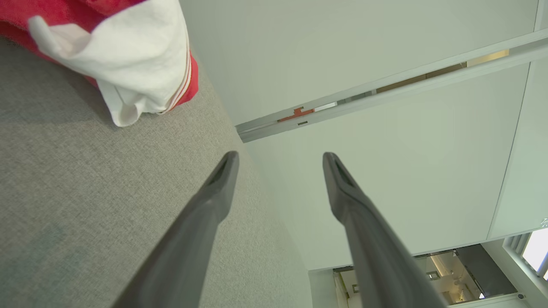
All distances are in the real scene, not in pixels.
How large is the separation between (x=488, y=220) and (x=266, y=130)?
113.6cm

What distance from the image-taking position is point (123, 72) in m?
0.117

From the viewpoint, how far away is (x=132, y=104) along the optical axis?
16.9cm

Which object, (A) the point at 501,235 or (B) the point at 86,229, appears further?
(A) the point at 501,235

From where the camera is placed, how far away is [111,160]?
16.7cm

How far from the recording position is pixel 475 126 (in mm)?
725

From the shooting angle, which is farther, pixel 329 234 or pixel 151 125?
pixel 329 234

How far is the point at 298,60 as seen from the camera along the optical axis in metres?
0.648

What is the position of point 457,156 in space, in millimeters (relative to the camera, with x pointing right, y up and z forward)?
(707, -36, 786)

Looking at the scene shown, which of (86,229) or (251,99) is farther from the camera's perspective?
(251,99)

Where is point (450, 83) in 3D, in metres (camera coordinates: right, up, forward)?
(0.577, 0.208, 0.665)

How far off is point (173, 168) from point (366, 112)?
26.40 inches

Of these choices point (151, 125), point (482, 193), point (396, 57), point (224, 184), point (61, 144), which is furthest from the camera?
point (482, 193)

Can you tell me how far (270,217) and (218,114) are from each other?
0.903 feet

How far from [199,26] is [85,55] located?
625mm

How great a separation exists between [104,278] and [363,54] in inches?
28.83

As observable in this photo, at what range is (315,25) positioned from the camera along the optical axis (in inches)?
23.60

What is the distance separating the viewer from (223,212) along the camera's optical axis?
0.084 meters

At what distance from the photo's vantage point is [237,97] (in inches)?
28.27

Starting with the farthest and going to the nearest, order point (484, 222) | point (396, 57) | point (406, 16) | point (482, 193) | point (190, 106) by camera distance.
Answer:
point (484, 222) → point (482, 193) → point (396, 57) → point (406, 16) → point (190, 106)

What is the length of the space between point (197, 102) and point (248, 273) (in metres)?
0.274

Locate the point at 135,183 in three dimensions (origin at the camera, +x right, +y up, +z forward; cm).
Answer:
(-12.2, -3.2, 18.2)

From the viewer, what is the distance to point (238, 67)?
669 mm
